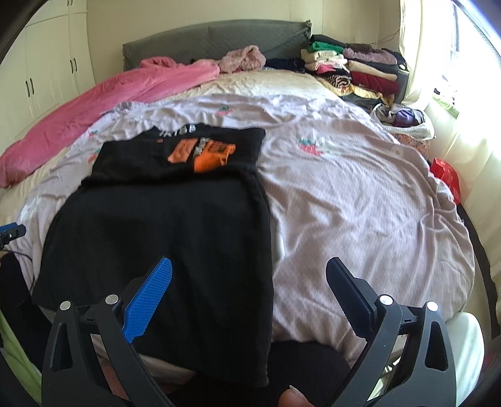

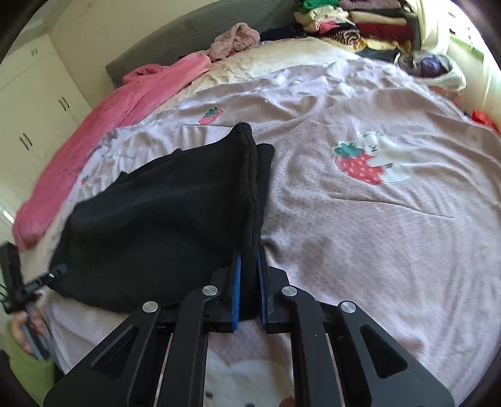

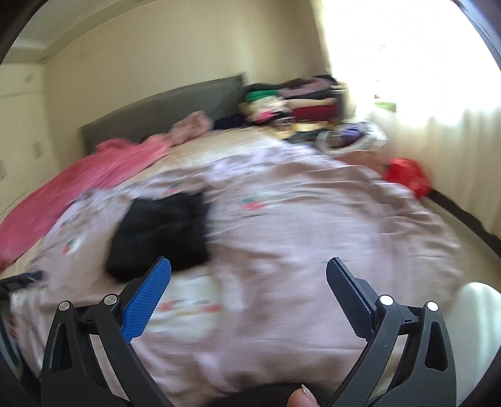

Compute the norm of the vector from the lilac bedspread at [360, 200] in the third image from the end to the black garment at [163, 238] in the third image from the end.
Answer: About 0.292 metres apart.
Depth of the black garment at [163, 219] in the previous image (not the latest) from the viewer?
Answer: Somewhere near 0.177 metres.
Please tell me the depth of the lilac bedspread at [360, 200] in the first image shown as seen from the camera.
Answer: The lilac bedspread at [360, 200] in the first image shown sits about 0.271 metres away.
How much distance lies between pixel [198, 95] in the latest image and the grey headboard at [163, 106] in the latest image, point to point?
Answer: I'd say 0.424 metres.
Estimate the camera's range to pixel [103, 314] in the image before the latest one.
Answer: Roughly 0.158 metres.
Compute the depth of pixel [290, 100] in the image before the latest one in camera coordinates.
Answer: It's about 0.289 metres away.
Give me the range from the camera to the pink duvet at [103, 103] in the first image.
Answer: 0.673 metres.
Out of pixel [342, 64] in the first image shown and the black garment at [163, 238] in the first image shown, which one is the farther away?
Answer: Pixel [342, 64] in the first image shown, it's more distant.
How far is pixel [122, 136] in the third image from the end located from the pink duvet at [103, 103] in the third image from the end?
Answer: Best guess: 0.530 metres.
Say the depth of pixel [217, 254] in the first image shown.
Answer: Pixel [217, 254] in the first image shown sits about 0.209 metres away.
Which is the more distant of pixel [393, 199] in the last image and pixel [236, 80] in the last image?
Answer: I'd go with pixel [236, 80] in the last image.
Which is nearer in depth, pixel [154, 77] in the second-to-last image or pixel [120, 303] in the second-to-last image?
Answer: The closer one is pixel [120, 303] in the second-to-last image.
